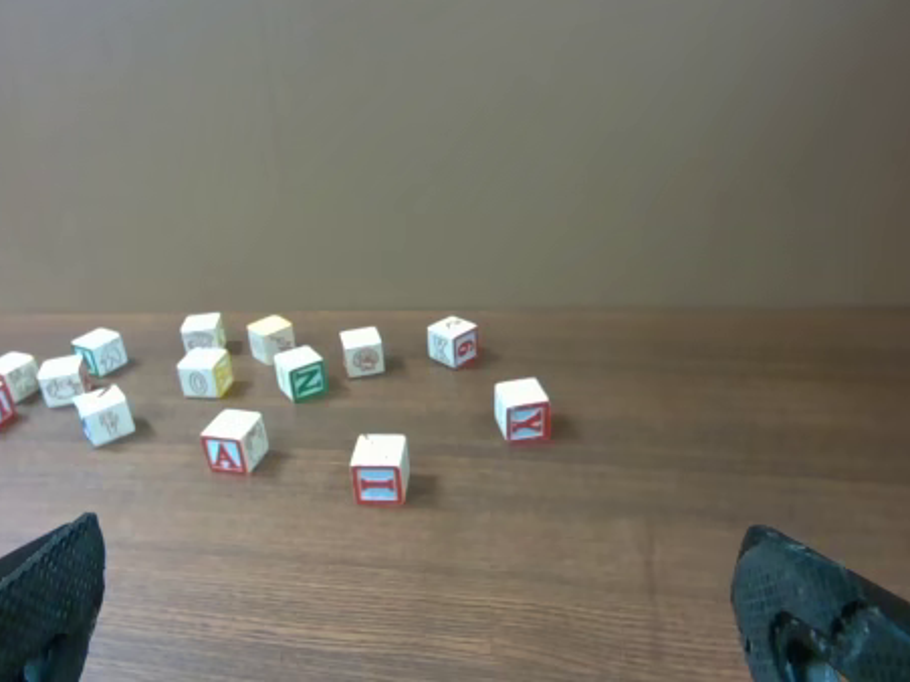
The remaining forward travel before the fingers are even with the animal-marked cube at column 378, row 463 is 9.3 inches.
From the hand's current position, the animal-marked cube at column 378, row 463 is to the left.
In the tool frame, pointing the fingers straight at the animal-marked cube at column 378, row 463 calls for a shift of 1.0 inches to the left and 6.3 inches down.
